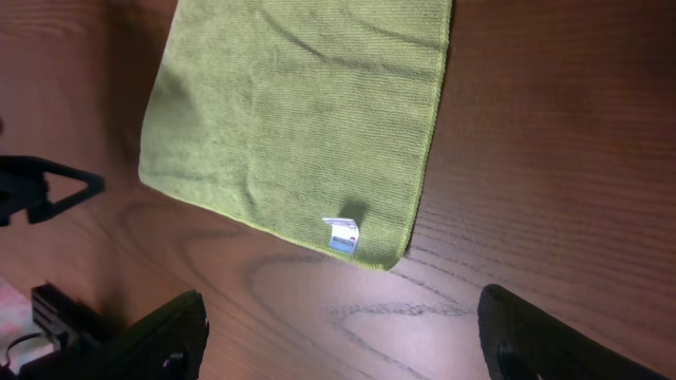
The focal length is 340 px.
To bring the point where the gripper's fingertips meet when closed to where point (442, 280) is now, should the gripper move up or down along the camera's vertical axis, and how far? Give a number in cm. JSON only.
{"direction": "down", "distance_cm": 2.3}

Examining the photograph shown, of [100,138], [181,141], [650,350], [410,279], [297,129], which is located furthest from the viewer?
[100,138]

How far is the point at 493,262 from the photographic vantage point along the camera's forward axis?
0.653 ft

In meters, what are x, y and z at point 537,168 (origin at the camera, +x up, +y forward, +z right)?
(0.011, 0.182, 0.108)

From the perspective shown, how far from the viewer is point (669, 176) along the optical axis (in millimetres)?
155

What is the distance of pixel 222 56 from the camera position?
29.4cm

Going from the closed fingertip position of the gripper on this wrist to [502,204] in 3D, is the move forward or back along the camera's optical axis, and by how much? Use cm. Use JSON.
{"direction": "forward", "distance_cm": 9.8}

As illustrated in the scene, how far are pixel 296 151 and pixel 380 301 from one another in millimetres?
126

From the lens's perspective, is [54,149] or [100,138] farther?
[54,149]

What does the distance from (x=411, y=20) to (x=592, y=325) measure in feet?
0.648

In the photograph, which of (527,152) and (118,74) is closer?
(527,152)

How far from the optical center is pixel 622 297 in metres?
0.168

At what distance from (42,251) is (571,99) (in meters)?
0.729

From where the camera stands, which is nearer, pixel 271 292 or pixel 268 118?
pixel 268 118

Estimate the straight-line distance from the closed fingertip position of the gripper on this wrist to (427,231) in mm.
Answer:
137

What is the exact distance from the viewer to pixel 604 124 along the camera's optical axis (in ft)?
0.542

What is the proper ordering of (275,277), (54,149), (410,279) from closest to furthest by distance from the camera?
(410,279)
(275,277)
(54,149)

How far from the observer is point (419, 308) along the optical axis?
0.227m

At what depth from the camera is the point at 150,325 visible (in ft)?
0.237

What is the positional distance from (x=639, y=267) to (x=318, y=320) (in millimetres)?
205

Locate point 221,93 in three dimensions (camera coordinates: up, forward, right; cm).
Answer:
(8.3, 29.9, -9.9)

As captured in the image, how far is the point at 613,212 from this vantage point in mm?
167

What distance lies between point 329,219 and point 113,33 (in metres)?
0.336

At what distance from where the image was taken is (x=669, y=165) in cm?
15.5

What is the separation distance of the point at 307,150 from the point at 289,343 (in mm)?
166

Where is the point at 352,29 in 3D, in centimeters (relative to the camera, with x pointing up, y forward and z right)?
(10.7, 22.9, 1.2)

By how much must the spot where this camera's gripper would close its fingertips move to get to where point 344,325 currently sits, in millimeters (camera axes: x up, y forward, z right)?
(-69, 165, 8)
